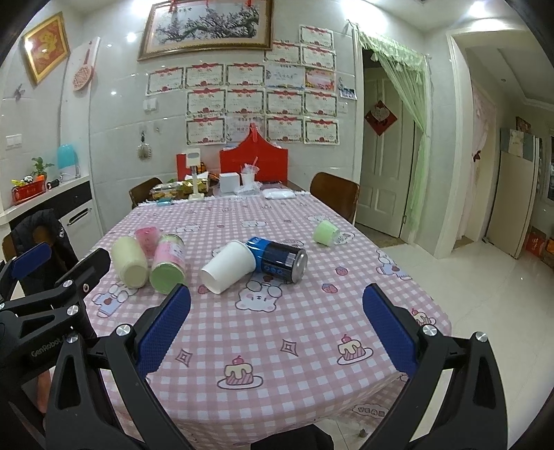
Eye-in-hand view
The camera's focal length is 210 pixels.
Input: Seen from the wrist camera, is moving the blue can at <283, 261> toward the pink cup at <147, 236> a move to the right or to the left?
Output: left
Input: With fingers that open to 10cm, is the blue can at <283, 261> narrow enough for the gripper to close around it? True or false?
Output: true
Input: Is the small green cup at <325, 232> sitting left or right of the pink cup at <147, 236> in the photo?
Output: right
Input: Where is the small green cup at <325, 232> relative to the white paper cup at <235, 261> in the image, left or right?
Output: right
